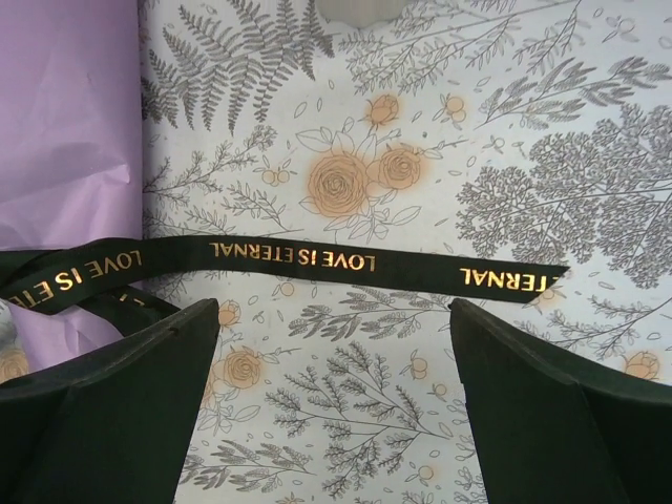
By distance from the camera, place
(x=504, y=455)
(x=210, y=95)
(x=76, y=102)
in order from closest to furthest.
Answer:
1. (x=504, y=455)
2. (x=76, y=102)
3. (x=210, y=95)

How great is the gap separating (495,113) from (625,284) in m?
0.13

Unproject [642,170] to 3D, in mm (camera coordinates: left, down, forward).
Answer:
(-180, -51, 240)

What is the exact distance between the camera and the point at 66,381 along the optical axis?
0.247 ft

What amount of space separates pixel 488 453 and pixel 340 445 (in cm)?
17.9

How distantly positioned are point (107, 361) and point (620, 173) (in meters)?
0.28

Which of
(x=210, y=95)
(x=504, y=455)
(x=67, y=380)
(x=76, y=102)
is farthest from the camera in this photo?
(x=210, y=95)

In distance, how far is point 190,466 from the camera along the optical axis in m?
0.29

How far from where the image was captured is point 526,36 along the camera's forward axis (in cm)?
25.0

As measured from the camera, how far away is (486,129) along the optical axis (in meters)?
0.26

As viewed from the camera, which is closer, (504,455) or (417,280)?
(504,455)

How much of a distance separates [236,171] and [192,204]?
1.55 inches

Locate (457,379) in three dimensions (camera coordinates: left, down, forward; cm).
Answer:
(-7.6, 7.7, 25.9)

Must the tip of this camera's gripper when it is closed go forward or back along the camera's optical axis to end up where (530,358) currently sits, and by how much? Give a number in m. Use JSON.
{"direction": "back", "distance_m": 0.059}

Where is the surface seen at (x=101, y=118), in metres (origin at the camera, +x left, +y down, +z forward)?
(0.140, -0.083, 0.243)

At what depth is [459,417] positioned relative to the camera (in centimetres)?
25.9

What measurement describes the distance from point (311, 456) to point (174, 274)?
0.16m

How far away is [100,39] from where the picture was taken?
0.790 ft

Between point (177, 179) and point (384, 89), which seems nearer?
point (384, 89)

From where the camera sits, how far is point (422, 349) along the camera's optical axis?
262 mm

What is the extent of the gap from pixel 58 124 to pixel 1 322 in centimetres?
18.4

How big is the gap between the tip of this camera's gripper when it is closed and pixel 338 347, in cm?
12.9

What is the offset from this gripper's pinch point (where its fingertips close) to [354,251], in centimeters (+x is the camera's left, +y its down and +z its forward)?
(-1.3, -2.3, 12.0)

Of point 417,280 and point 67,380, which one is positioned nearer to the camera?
point 67,380

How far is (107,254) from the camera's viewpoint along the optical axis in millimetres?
241

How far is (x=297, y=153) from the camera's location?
27.6cm

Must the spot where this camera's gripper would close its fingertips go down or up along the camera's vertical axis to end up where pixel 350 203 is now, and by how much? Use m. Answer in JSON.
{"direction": "up", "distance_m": 0.054}
